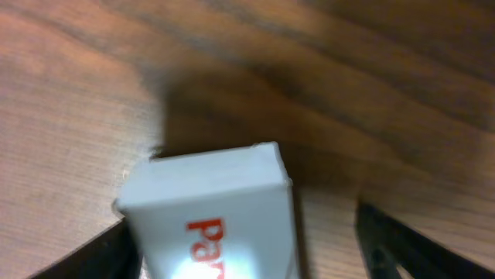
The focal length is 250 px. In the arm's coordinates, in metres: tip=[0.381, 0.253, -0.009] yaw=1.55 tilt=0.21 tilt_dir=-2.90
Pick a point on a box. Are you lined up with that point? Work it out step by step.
Box: at (209, 209)
Spot straight below the gripper: (244, 230)
Offset right in the image: about -0.008 m
Offset up in the image: about 0.021 m
Image right, in the arm's axes = (cos(yaw), sin(yaw)) = (cos(1.55), sin(1.55)) = (0.021, 1.000)
Image up, in the arm's axes = (-sin(yaw), cos(yaw)) = (-1.000, 0.021)
Move = offset right * image right + offset up * image up = -0.008 * (0.021, 1.000) + 0.021 * (-1.000, 0.021) = (-0.021, -0.008) m
Goal = tip + move = (0.381, 0.253) + (-0.021, -0.008) = (0.360, 0.245) m
Length of the move = sqrt((-0.021)^2 + (-0.008)^2) = 0.022 m
Lined up (within 0.02 m)? 0.022 >= 0.02, so no
